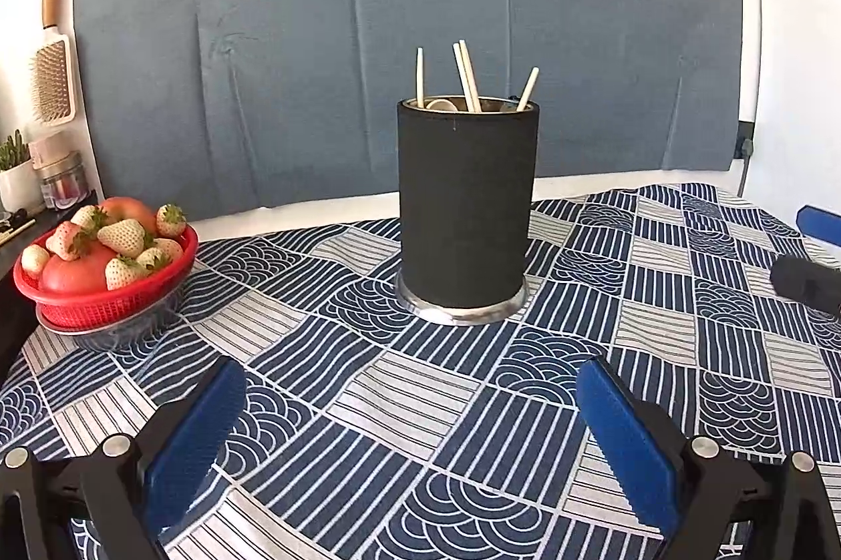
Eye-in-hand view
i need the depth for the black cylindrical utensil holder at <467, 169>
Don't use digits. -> twenty-seven centimetres
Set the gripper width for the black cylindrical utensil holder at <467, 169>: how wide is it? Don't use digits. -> ten centimetres
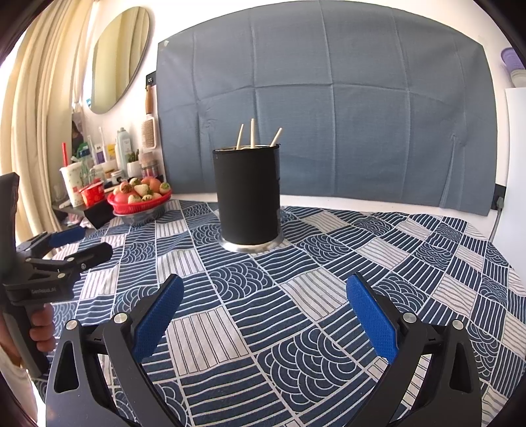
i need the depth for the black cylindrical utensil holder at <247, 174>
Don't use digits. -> twenty-eight centimetres
